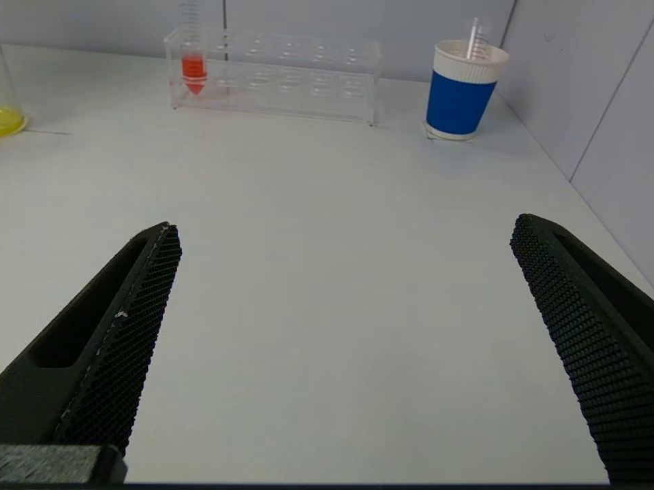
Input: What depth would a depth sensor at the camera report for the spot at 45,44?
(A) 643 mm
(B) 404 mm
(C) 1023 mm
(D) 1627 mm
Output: A
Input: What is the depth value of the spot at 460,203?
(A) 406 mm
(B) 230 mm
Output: A
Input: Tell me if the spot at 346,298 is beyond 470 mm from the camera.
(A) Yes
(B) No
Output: B
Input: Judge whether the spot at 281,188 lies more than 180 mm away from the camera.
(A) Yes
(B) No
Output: A
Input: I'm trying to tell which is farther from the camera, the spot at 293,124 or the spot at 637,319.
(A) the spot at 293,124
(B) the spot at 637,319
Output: A
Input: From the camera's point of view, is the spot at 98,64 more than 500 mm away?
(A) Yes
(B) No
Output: A
